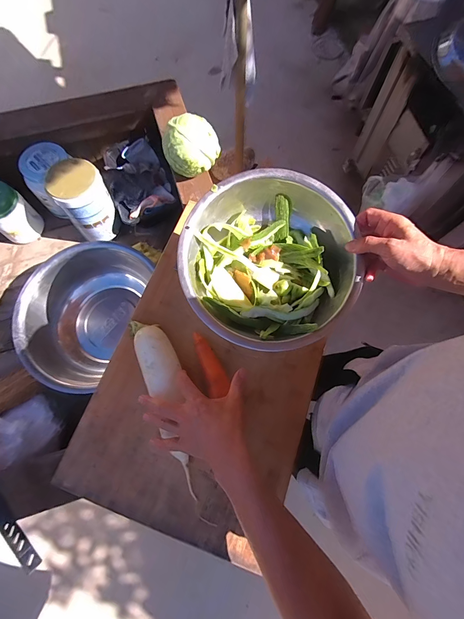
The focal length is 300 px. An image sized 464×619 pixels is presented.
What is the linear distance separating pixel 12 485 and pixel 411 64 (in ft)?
5.613

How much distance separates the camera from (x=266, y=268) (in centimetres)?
46.5

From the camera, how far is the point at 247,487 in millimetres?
340

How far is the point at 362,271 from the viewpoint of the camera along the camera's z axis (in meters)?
0.412

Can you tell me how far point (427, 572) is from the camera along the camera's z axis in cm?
18.9

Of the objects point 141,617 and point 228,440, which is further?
point 141,617

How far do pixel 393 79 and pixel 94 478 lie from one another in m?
1.645

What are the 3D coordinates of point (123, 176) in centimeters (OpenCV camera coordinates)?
(-28.4, -34.9, 77.5)

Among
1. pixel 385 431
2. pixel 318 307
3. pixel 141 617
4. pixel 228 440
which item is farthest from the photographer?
pixel 141 617

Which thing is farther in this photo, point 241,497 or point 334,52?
point 334,52

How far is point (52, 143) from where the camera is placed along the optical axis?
749 millimetres

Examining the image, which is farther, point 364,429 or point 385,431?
point 364,429

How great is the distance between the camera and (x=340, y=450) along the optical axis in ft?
1.148

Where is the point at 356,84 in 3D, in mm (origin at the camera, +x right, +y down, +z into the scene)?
(658, -1192, 1561)

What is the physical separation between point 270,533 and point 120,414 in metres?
0.298

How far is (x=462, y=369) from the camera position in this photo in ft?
0.798

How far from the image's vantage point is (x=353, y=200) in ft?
6.238

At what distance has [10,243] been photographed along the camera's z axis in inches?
32.57

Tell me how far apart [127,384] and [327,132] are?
1852 mm

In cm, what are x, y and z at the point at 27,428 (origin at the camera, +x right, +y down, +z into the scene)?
(-43.8, 25.5, 63.1)

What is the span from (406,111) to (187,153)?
3.707 feet

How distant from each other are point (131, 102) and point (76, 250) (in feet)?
1.337

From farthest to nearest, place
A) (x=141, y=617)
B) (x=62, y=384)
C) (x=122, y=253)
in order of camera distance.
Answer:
(x=141, y=617), (x=122, y=253), (x=62, y=384)
